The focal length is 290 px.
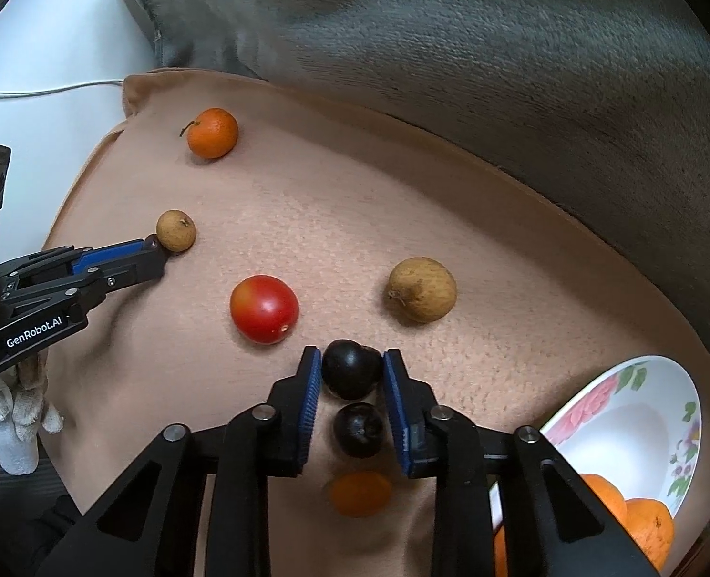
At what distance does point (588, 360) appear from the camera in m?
0.111

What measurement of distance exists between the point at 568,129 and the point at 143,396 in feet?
0.834

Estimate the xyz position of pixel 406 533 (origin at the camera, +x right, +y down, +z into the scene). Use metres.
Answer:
(0.026, 0.123, 0.108)

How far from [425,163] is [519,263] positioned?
7.1 centimetres

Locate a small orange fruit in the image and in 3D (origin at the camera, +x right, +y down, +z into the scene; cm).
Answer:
(361, 494), at (0.3, 8.8, 10.4)

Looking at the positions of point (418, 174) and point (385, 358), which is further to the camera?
point (418, 174)

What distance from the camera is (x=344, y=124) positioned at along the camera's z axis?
159 mm

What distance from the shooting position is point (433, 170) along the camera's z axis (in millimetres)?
143

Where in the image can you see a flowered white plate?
[632, 425]

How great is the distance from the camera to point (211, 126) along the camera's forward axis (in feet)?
0.496

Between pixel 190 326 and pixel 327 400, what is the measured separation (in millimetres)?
89

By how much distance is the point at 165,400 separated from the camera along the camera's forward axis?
142 mm

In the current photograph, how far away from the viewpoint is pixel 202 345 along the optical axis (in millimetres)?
146

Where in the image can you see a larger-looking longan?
[423, 290]

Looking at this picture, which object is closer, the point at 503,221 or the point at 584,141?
the point at 584,141

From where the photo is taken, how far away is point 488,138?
0.104 m

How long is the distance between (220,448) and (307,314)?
0.278ft

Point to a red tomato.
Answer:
(264, 309)

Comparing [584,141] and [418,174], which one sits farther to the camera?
[418,174]

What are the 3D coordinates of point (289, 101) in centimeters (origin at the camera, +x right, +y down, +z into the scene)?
(-4.5, -12.8, 17.0)

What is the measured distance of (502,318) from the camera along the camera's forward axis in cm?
12.5
